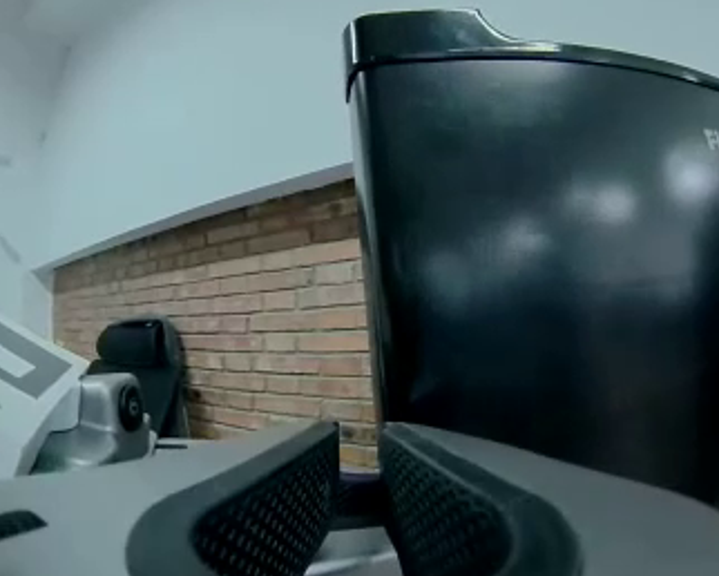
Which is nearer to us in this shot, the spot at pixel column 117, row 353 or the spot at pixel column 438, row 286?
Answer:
The spot at pixel column 438, row 286
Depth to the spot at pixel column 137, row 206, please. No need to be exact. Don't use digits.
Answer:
One hundred nine centimetres
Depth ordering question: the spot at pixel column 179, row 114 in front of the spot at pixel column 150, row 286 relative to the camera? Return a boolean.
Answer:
True
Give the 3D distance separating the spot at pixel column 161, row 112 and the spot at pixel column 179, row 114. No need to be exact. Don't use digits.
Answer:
Thirteen centimetres
